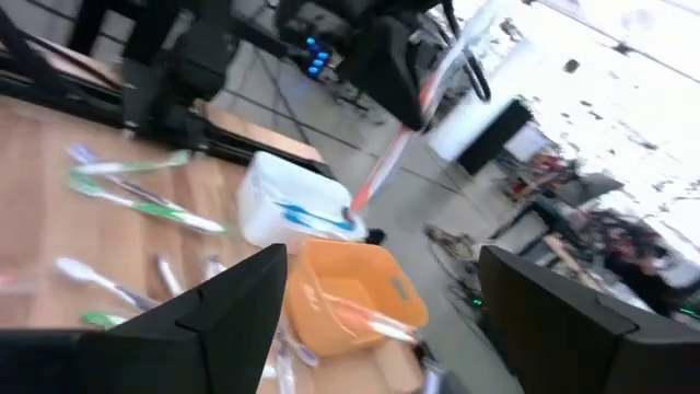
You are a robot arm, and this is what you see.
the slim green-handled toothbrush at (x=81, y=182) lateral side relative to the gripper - left
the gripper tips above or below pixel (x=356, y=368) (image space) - above
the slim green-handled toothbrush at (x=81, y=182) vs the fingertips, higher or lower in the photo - higher
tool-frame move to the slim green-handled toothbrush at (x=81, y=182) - left 12.7 inches, then down 2.8 inches, then forward 11.6 inches
